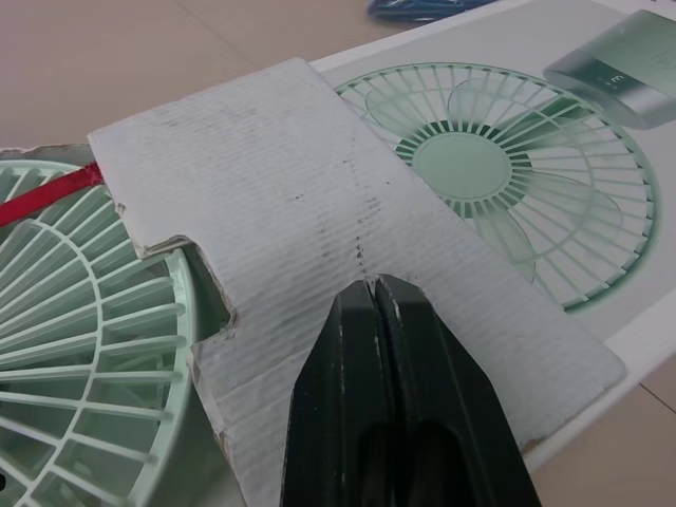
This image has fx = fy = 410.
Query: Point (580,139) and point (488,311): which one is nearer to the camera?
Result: point (488,311)
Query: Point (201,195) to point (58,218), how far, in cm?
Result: 4.2
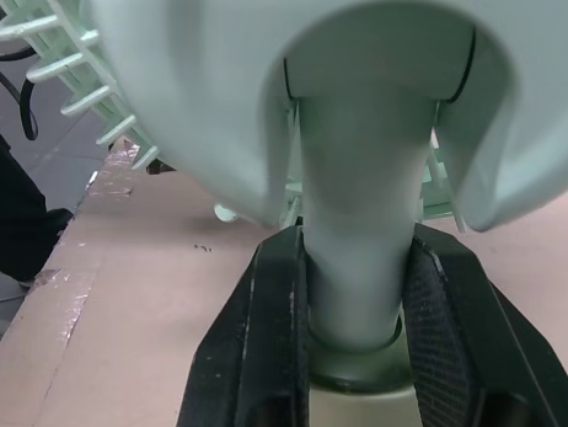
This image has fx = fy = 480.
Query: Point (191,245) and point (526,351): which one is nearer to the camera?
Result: point (526,351)
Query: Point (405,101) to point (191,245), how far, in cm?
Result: 20.5
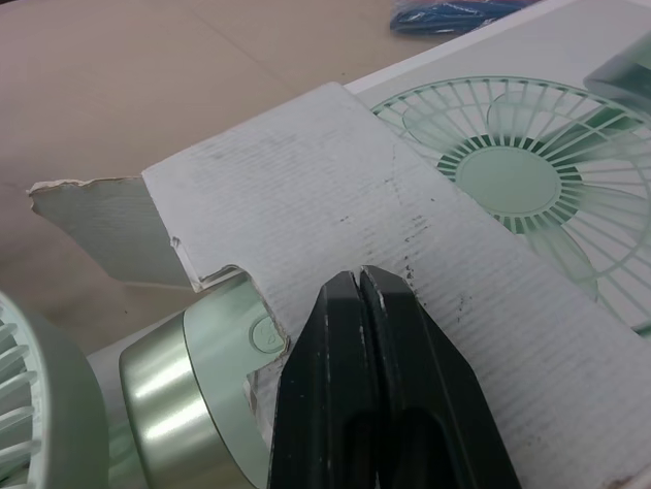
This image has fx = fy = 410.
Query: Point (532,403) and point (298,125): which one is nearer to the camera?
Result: point (532,403)
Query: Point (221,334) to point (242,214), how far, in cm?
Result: 3.6
